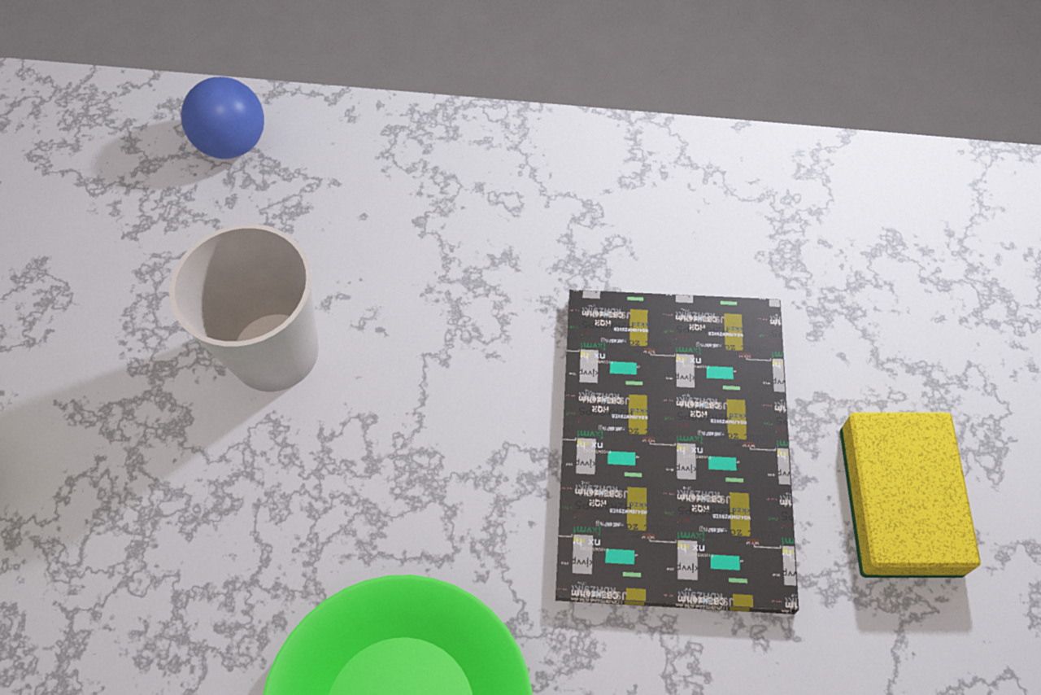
Operator: The book located at (x=676, y=454) is how far from the ball located at (x=222, y=117)?
Robot: 0.378 m
Operator: Would you say the cup located at (x=250, y=303) lies more than 2 m from where the camera is? Answer yes or no.
Robot: no
Operator: how far is the cup located at (x=250, y=303) from the sponge located at (x=908, y=496) in real life
Robot: 0.422 m
Operator: Distance from camera: which is greater, the spot at pixel (x=475, y=46) or the book located at (x=676, y=454)?
Robot: the spot at pixel (x=475, y=46)
